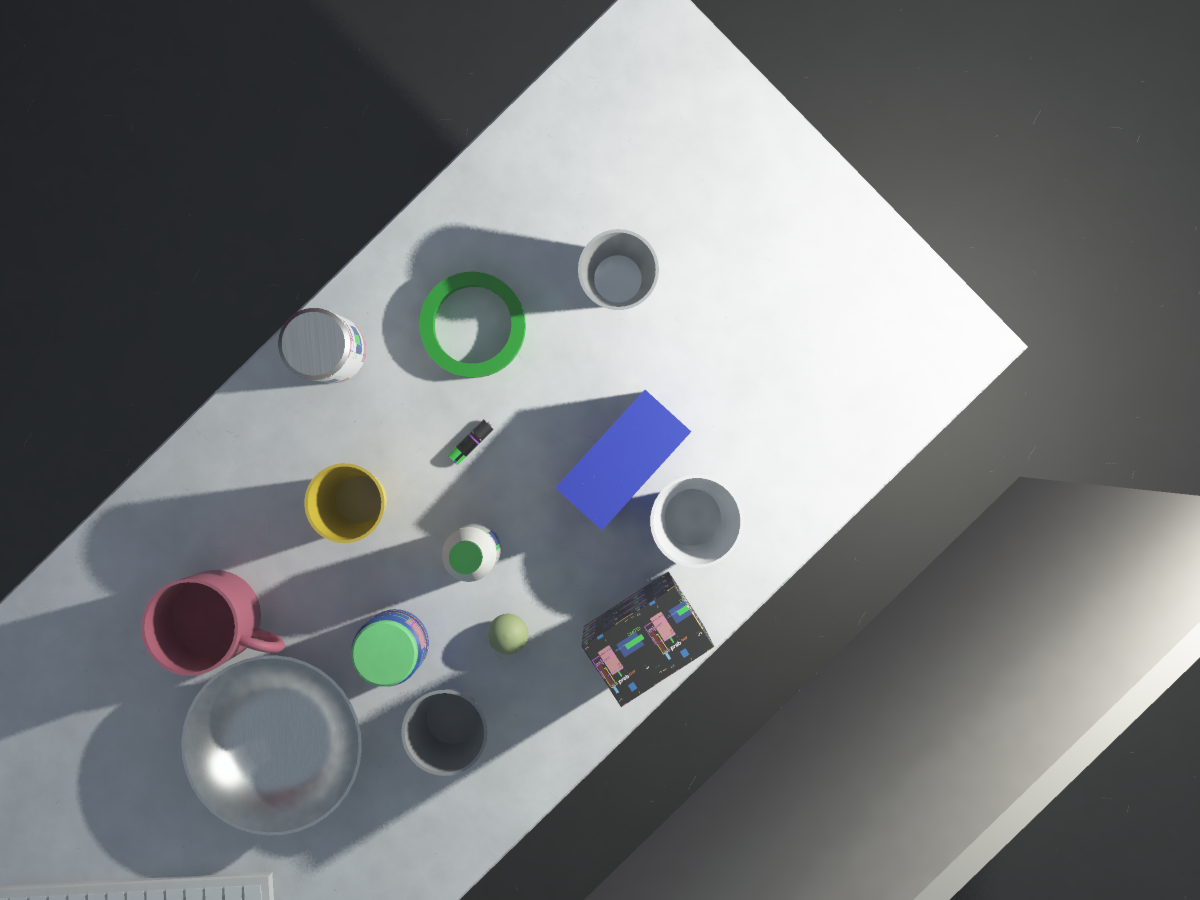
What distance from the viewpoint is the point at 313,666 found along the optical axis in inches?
69.77

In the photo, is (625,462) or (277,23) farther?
(277,23)

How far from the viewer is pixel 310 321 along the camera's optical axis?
66.88 inches

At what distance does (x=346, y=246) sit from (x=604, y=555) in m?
0.899

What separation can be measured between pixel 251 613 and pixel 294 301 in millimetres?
861

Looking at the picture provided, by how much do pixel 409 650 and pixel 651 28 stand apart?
645mm

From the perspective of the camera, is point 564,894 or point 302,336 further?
point 564,894

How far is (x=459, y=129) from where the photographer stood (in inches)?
100.51

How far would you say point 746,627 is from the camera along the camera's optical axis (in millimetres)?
2558

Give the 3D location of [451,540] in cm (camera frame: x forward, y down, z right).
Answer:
(171.8, 8.3, -13.7)

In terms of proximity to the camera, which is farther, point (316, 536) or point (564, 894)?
point (564, 894)

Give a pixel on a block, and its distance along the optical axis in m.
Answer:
[623,459], 1.730 m

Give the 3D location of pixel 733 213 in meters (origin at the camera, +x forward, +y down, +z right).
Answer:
(1.818, -0.231, 0.130)

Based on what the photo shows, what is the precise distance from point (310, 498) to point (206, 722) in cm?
25.6

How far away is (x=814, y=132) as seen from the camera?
1817mm

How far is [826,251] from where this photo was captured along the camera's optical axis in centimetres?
181.8

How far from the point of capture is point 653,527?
173.0 cm

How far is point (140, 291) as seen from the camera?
255.7cm
